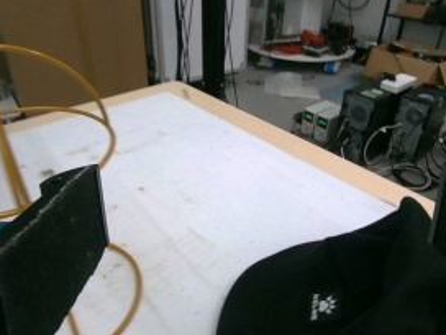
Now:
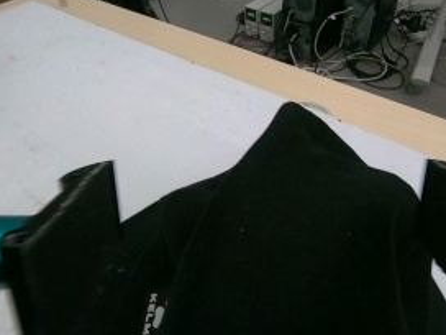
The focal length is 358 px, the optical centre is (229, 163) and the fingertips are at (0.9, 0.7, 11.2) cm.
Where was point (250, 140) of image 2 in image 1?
[344, 219]
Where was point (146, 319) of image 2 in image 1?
[312, 307]
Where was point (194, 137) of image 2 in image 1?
[303, 210]
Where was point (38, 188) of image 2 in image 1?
[197, 227]
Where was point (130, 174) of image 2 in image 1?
[261, 229]
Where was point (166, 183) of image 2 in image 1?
[287, 238]
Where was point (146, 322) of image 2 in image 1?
[313, 309]
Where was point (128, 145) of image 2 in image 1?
[257, 208]
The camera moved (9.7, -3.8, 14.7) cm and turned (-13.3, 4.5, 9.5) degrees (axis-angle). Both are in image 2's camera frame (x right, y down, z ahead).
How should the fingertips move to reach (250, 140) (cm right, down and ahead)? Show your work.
In image 1: (344, 219)
Lens distortion: small
Corrected for the turn = (344, 219) rotated by (13.3, -4.5, -9.5) degrees = (314, 118)
Disparity in x = 314 - 250 = 64 px
Pixels from centre = 314 - 229 = 85 px
Depth = (focal length × move right - pixels from centre × move ahead) / disparity = (358 × 9.7 - 85 × 14.7) / 64 = (3472.6 - 1249.5) / 64 = 2223.1 / 64 = 34.7 cm
Right of the camera = (x - centre x) × depth / focal length = (250 - 229) × 34.7 / 358 = 2.0 cm
Down from the camera = (y - centre y) × depth / focal length = (140 - 163) × 34.7 / 358 = -2.2 cm
From the fingertips = (right, down, depth) - fingertips = (2.0, -2.2, 34.7) - (0.9, 0.7, 11.2) = (1.1, -2.9, 23.5) cm
Between the fingers? no
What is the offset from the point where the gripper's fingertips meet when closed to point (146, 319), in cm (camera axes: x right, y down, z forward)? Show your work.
In image 1: (312, 307)
Lens distortion: small
Corrected for the turn = (312, 307) rotated by (13.3, -4.5, -9.5) degrees = (293, 204)
Disparity in x = 293 - 146 = 147 px
Pixels from centre = 293 - 229 = 64 px
Depth = (focal length × move right - pixels from centre × move ahead) / disparity = (358 × 9.7 - 64 × 14.7) / 147 = (3472.6 - 940.8) / 147 = 2531.8 / 147 = 17.2 cm
Right of the camera = (x - centre x) × depth / focal length = (146 - 229) × 17.2 / 358 = -4.0 cm
Down from the camera = (y - centre y) × depth / focal length = (319 - 163) × 17.2 / 358 = 7.5 cm
From the fingertips = (right, down, depth) - fingertips = (-4.0, 7.5, 17.2) - (0.9, 0.7, 11.2) = (-4.9, 6.8, 6.0) cm
Between the fingers? no
